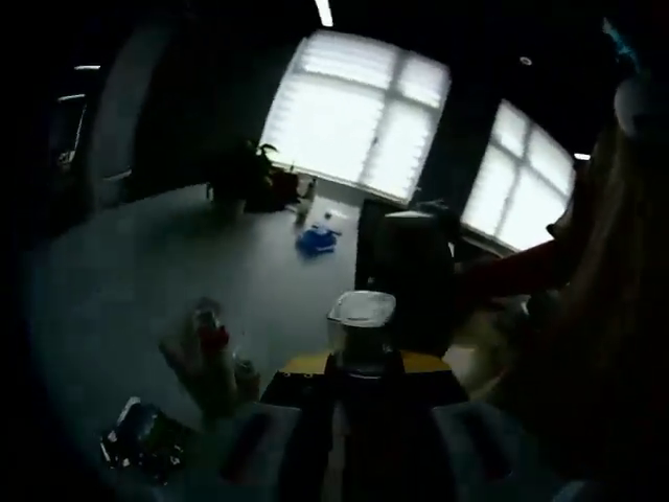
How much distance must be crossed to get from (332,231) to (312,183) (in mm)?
732

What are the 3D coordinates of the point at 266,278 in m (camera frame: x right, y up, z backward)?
(-0.248, -0.057, -0.567)

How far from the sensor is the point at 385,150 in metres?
2.06

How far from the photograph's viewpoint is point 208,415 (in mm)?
191

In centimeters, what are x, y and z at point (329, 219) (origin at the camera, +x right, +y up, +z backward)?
(-16.0, 22.5, -128.0)

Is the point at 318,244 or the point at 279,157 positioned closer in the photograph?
the point at 318,244

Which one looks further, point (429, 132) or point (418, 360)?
point (429, 132)

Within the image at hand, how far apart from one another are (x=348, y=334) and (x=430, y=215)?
0.13 meters

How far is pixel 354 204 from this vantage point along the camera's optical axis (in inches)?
87.23

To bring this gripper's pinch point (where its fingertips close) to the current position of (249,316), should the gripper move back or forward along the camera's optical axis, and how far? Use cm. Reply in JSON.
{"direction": "forward", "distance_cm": 29.9}

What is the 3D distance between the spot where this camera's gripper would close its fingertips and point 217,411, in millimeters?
259

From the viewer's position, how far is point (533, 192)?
6.889ft

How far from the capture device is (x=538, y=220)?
2.23 m

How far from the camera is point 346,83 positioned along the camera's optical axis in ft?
5.81

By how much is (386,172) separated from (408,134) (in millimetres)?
476

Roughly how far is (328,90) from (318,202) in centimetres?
133.8

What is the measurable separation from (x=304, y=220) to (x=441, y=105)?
6.517 ft

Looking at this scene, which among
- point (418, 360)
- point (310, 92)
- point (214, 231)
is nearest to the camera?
point (418, 360)

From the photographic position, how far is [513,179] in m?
2.06

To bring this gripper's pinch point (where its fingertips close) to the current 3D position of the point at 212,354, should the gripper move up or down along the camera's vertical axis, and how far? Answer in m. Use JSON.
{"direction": "down", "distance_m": 0.063}

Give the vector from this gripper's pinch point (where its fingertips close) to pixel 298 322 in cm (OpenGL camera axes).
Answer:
(-12.7, -9.3, -33.8)

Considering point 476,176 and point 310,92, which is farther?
point 476,176

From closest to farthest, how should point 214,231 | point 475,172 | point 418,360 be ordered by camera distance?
point 418,360, point 214,231, point 475,172

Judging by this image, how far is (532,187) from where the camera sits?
6.808 feet

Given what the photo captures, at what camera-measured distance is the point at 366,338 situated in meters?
0.09

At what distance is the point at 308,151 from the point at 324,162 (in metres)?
0.21

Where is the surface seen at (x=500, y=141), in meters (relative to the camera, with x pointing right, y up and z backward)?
(1.651, 1.337, -1.905)
